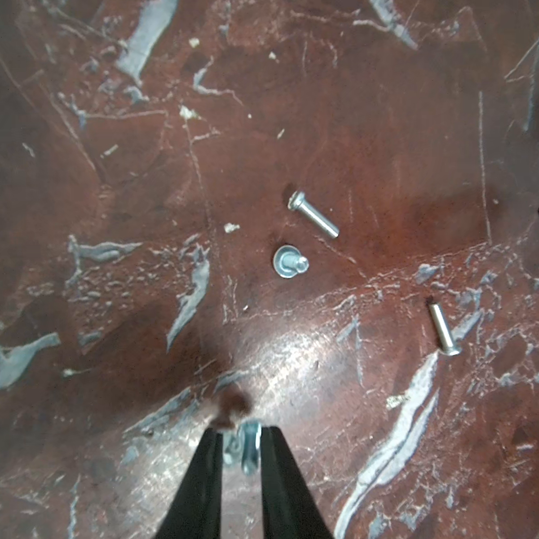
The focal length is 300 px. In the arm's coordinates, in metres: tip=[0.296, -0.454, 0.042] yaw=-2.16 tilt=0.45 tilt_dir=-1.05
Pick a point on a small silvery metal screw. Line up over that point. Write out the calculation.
Small silvery metal screw: at (249, 447)
Where the gripper would land: (228, 402)
Gap right in the image ≈ 0.009 m
Gap up in the image ≈ -0.018 m
Image right, in the arm's axes = (cos(yaw), sin(yaw)) = (cos(-2.16), sin(-2.16)) = (-0.556, -0.831)
Image up, in the arm's axes = (-sin(yaw), cos(yaw)) = (0.831, -0.556)
Move = gap right · image right + gap up · image up = 0.009 · (-0.556, -0.831) + (-0.018) · (0.831, -0.556) = (-0.020, 0.003) m
Goal = tip + move = (0.296, -0.454) + (-0.020, 0.003) = (0.276, -0.451) m
Distance to move = √((-0.020)² + 0.003²) = 0.02022 m
Already lined up (within 0.02 m)? 0.02022 ≥ 0.02, so no
